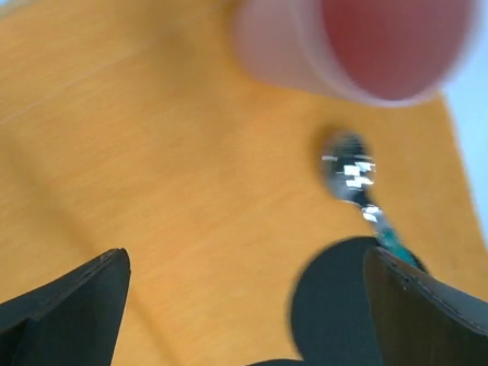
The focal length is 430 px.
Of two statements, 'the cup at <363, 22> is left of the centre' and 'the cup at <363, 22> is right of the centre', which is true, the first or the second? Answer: the second
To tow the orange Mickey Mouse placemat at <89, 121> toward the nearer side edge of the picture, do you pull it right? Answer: no
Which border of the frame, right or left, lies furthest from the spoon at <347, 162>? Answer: left
